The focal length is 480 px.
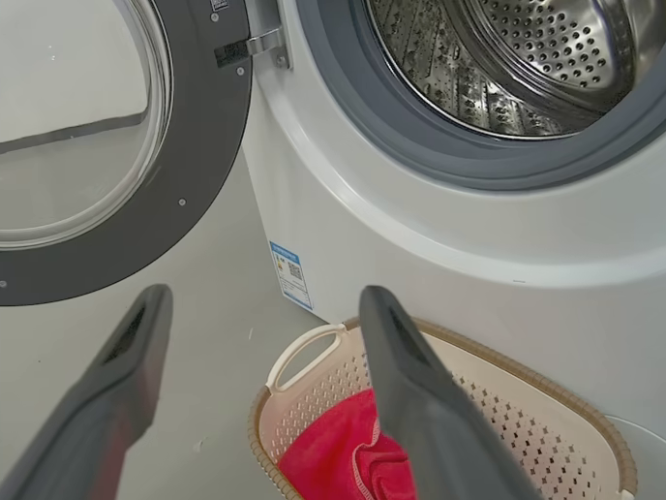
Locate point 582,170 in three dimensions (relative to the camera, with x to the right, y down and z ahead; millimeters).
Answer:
(176, -57, 376)

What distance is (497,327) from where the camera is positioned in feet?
1.61

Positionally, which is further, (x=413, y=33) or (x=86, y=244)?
(x=413, y=33)

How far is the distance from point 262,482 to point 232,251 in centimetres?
52.9

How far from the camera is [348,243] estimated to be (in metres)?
0.59

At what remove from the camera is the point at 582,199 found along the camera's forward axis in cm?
39.0

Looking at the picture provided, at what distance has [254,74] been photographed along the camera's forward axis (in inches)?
21.60

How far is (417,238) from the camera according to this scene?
1.708 feet

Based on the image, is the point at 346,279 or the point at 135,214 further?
the point at 346,279

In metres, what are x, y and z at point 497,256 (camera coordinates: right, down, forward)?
(0.146, 0.006, 0.466)

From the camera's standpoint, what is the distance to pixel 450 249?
50.1 cm

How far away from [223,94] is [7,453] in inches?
24.54

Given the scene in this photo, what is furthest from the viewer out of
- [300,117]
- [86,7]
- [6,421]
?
[6,421]

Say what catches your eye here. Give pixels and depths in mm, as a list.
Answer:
- cream basket (552, 445): 484 mm
- washing machine (600, 281): 390 mm

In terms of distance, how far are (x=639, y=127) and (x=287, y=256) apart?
47.2cm

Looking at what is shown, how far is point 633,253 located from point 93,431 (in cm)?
39.7

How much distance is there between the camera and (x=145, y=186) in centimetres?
48.9

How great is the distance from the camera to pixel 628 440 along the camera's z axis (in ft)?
1.48
